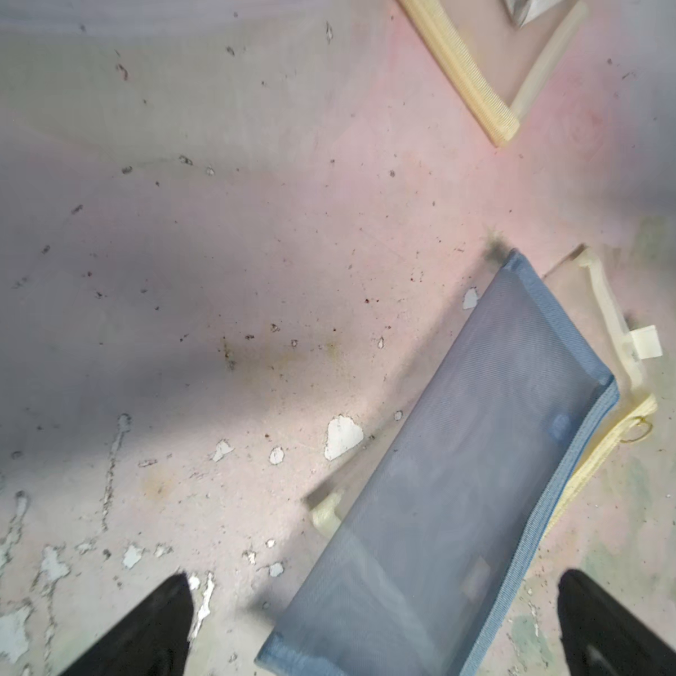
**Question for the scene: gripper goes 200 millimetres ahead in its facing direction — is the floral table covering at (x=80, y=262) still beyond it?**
Nope

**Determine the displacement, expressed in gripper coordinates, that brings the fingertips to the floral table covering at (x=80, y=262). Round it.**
The fingertips will meet the floral table covering at (x=80, y=262) after a gripper-frame move of 11 centimetres to the left, 6 centimetres up and 8 centimetres forward.

